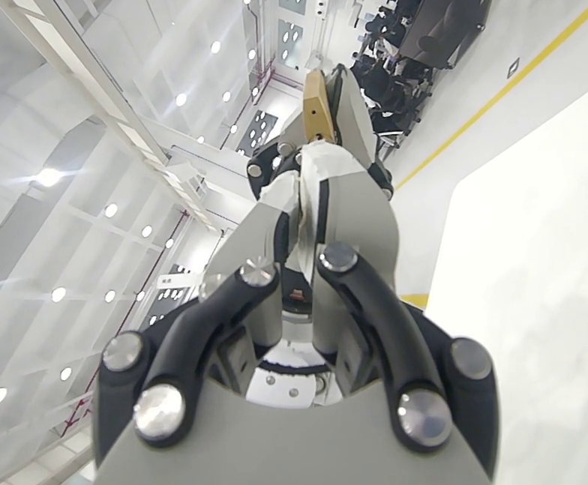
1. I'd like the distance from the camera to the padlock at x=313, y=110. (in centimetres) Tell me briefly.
I'd say 22.8 centimetres.
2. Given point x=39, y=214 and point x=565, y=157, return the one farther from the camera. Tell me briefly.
It's point x=39, y=214.
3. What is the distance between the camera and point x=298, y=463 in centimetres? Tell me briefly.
Point x=298, y=463 sits about 7.3 centimetres away.
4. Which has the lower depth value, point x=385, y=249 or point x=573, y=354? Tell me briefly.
Point x=385, y=249 is the nearer one.
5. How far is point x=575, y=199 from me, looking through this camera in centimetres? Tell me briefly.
Depth: 38.1 centimetres.
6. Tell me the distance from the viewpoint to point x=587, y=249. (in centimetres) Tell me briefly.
It's 34.7 centimetres away.
